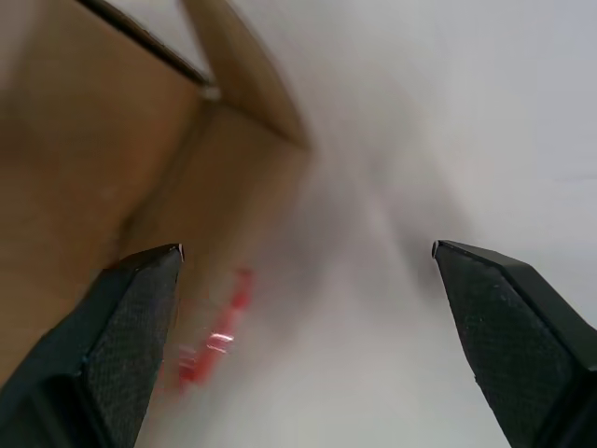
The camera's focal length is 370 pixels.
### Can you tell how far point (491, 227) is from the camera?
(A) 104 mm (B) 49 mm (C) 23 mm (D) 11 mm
(A)

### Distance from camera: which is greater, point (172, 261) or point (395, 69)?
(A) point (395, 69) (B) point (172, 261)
(A)

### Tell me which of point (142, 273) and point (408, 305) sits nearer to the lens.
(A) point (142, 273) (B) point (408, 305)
(A)

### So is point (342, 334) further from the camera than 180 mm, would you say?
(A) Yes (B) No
(B)

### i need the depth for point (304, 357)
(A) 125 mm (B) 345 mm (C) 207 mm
(A)

